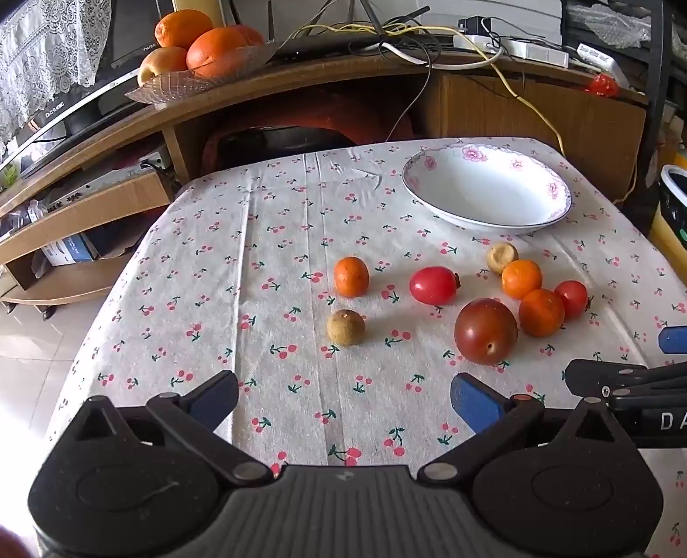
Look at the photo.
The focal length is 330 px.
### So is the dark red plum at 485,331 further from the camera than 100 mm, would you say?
Yes.

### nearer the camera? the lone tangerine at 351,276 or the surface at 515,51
The lone tangerine at 351,276.

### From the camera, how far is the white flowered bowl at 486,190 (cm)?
~33 cm.

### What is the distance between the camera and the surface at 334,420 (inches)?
~7 in.

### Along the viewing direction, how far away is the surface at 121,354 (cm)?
~22 cm.

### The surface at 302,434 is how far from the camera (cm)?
~17 cm.

